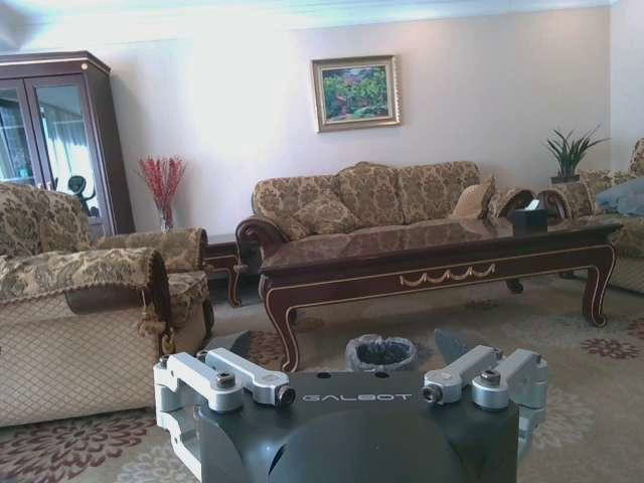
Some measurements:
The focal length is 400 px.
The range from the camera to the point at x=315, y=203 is 3.4 m.
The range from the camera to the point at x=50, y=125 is 3.2 m.
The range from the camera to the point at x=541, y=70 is 3.9 m.
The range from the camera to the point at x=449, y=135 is 3.9 m.
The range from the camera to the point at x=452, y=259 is 1.8 m.
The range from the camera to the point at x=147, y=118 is 3.6 m.
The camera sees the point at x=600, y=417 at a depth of 1.3 m.
